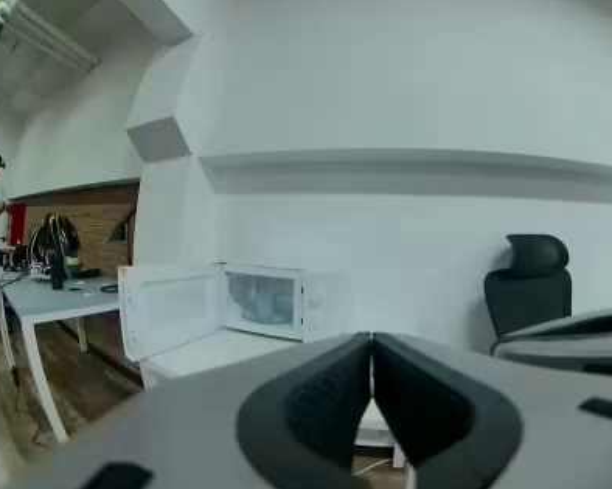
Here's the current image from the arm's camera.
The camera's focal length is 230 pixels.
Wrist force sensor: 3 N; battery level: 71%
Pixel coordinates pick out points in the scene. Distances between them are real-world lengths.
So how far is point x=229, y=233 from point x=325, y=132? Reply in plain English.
Estimated: 70cm.
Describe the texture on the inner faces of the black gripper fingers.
The inner faces have a fine, bumpy, grid-like texture.
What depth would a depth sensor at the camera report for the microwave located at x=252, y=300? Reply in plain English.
About 91cm.
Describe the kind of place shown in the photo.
It is an indoor room with plain white walls, tables and a dark chair.
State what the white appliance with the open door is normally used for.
It is normally used for heating food and drinks.
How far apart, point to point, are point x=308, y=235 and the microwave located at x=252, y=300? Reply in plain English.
I'd say 37cm.
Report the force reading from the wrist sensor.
The wrist force sensor reads 3 N.
